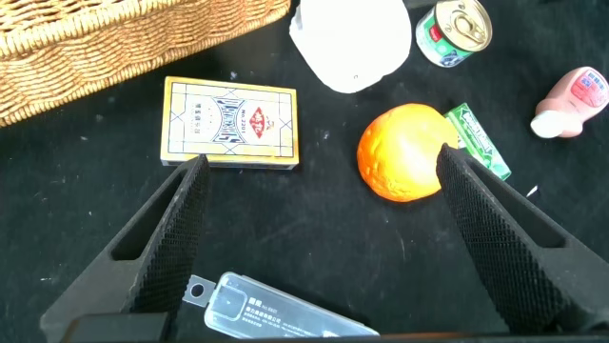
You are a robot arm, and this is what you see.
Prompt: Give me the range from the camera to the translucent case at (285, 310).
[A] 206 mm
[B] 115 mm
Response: [A] 206 mm

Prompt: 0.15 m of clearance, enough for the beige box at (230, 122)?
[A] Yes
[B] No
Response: [A] Yes

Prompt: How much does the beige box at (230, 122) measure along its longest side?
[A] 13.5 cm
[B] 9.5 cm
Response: [B] 9.5 cm

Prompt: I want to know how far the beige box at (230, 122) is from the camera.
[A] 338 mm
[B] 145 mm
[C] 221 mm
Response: [C] 221 mm

